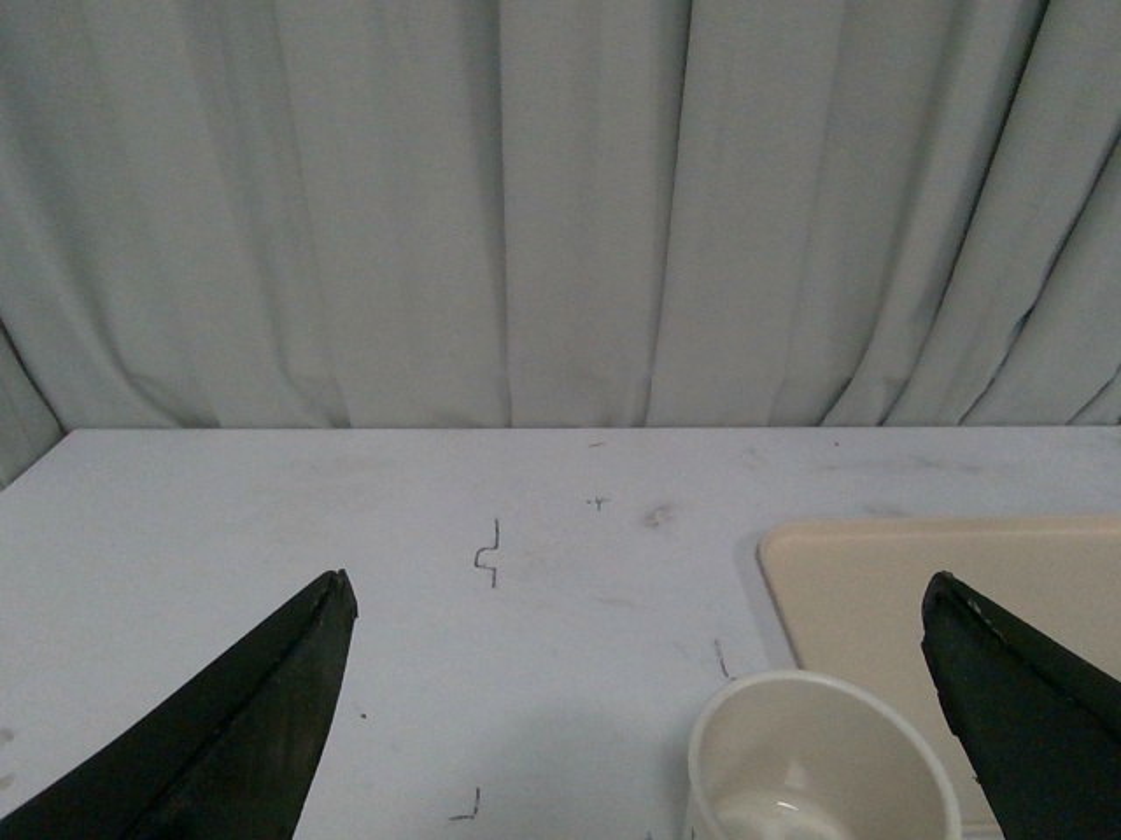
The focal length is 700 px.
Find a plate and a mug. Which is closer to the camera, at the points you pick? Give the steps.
Plate: pixel (876, 587), depth ~ 45.8 cm
Mug: pixel (822, 762), depth ~ 31.4 cm
Compare the depths: 31.4 < 45.8
Closer to the camera: mug
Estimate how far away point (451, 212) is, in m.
0.498
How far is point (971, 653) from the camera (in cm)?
8.9
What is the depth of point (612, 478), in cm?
56.4
